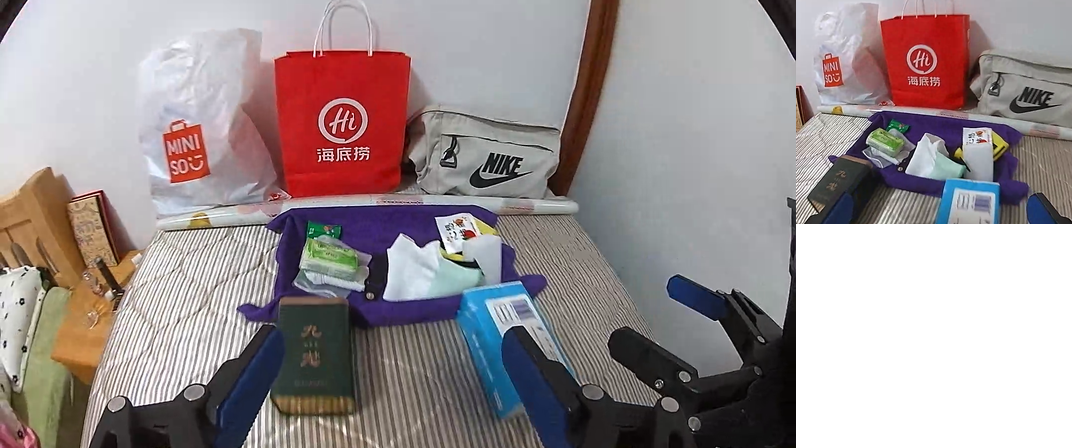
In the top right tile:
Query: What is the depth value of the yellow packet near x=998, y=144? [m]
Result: Around 0.412 m.
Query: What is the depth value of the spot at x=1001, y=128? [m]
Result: Around 0.479 m.
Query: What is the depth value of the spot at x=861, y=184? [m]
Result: Around 0.331 m.
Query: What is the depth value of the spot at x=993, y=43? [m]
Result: Around 0.606 m.
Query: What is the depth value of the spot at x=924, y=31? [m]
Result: Around 0.521 m.
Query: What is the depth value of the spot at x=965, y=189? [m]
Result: Around 0.304 m.
